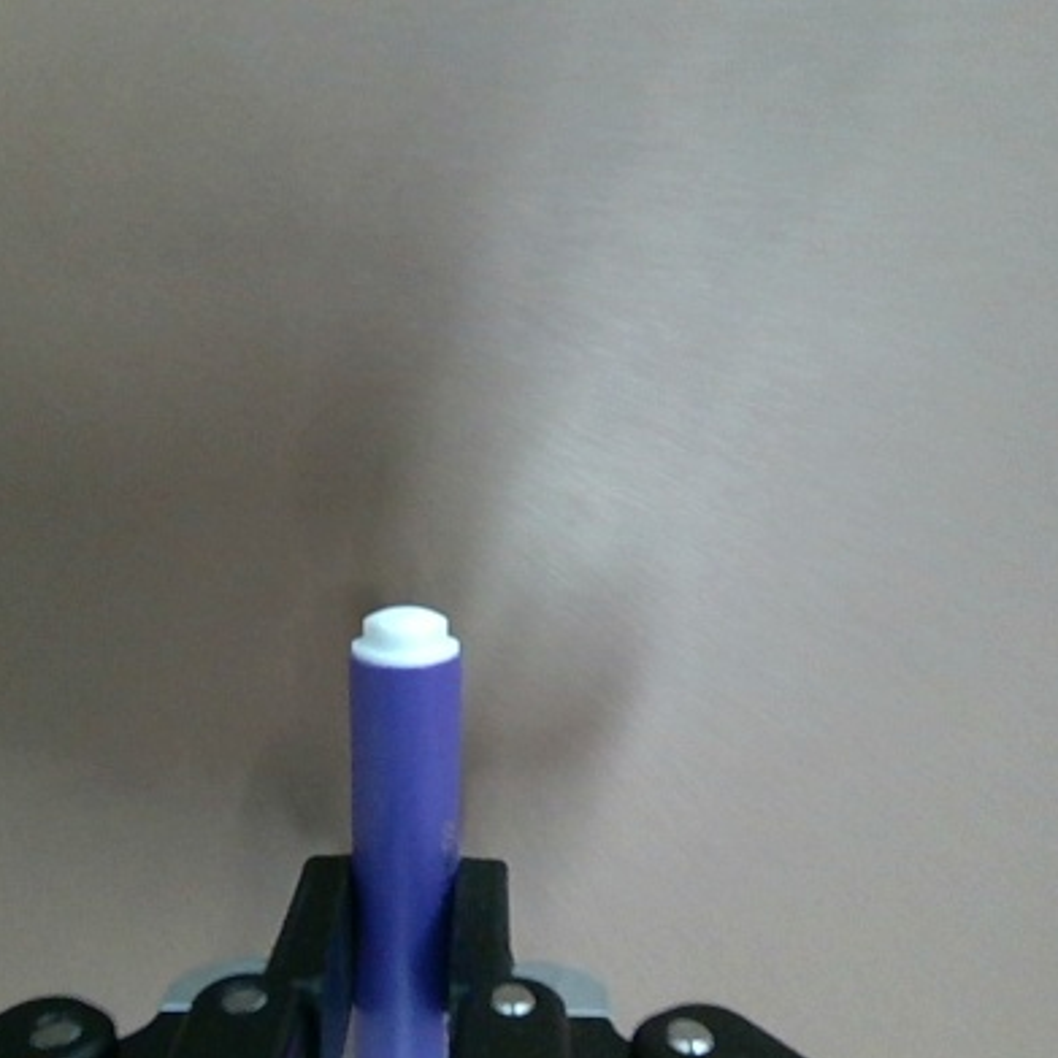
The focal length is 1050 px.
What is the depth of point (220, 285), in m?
0.172
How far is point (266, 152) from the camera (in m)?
0.169
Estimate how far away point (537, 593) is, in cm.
18.2
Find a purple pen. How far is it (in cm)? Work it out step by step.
Pixel: (401, 658)
Edges: (358, 886), (450, 886)
Size in the image = 450 - 358 = 92 px
Real size ≈ 1.3 cm
Distance from the camera = focal length × real size / size in the image = 1050 × 1.3 / 92 = 14.8 cm
